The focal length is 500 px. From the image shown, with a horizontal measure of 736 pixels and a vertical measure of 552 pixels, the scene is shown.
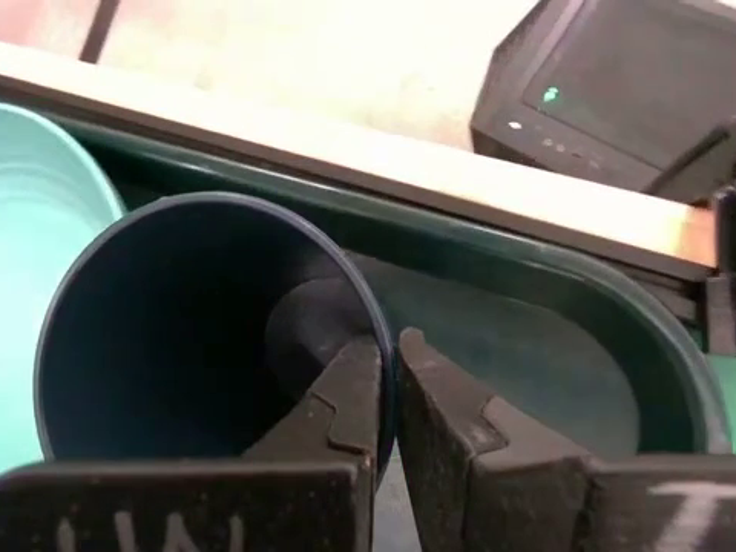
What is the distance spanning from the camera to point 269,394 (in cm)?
17.2

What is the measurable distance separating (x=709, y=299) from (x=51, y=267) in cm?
29.9

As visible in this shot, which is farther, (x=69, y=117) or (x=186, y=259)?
(x=69, y=117)

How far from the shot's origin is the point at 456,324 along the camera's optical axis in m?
0.203

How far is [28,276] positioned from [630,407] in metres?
0.297

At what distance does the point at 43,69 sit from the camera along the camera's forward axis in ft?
0.907

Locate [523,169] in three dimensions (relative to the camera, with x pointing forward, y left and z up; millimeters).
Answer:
(200, -62, 43)

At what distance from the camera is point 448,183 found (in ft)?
0.654

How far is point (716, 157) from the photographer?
177mm

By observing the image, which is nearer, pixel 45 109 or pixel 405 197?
pixel 405 197

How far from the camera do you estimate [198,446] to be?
0.138 m

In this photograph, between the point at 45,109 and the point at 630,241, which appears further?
the point at 45,109

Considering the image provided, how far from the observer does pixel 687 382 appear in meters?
0.166

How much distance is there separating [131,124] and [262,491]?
0.262m

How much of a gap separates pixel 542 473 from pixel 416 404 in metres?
0.038

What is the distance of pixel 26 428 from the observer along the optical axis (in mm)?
251

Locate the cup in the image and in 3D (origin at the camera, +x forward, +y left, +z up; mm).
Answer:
(190, 328), at (148, 53, -16)

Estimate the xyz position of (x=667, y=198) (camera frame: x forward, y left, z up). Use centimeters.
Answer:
(20.0, -11.9, 3.1)
